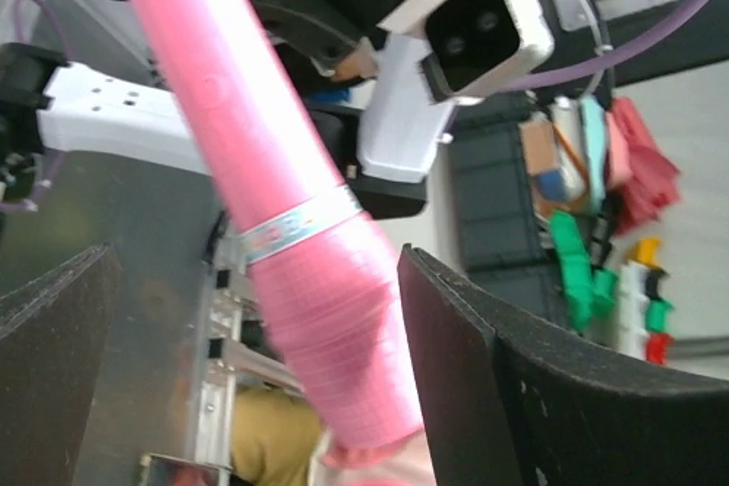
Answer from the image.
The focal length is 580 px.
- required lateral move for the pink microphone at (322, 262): right
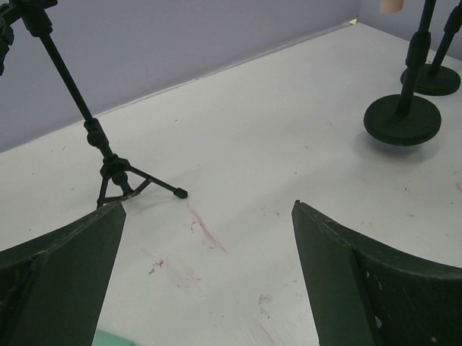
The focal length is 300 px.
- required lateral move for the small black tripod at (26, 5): left
